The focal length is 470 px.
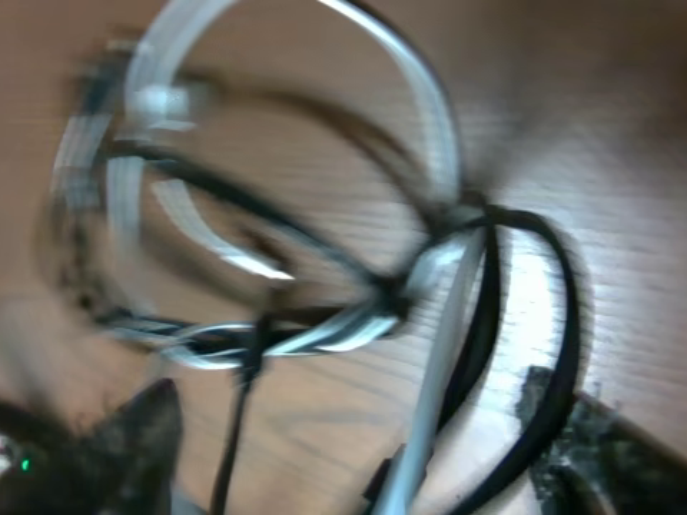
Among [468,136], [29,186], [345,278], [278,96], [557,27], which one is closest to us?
[557,27]

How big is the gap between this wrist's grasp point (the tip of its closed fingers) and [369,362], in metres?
0.10

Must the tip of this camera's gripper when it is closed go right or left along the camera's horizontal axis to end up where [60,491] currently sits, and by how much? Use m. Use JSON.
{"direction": "left", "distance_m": 0.035}

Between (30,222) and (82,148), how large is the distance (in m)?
0.10

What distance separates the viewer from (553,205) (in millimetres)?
129

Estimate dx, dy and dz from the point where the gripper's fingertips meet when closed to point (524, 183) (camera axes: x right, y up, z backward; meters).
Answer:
(0.052, 0.055, -0.035)

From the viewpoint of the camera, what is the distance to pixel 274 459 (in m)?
0.28

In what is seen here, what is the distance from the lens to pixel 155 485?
8.5 centimetres

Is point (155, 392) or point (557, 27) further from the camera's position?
point (557, 27)

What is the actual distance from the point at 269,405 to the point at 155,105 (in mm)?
162

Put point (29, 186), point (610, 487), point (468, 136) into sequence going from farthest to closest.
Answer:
1. point (29, 186)
2. point (468, 136)
3. point (610, 487)

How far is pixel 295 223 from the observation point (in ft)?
0.59

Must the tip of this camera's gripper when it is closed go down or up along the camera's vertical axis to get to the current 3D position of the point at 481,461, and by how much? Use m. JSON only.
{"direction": "down", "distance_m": 0.051}

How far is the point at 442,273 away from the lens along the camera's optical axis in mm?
158

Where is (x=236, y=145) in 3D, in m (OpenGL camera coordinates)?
(-0.040, 0.042, -0.174)

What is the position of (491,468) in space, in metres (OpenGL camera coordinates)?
(0.061, -0.087, -0.191)

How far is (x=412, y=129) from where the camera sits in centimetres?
13.8

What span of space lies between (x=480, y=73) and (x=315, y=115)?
5.4cm

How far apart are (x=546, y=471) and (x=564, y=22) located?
0.10 m

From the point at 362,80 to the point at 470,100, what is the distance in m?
0.03

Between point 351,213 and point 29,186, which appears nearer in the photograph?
point 351,213

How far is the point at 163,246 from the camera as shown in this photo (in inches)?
9.02

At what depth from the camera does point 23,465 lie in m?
0.47

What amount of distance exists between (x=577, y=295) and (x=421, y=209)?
0.175ft

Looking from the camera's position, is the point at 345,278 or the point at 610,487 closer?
the point at 610,487

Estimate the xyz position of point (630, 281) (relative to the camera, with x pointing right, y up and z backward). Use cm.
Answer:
(8.0, -0.7, -12.9)

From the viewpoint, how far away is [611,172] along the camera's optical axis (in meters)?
0.12
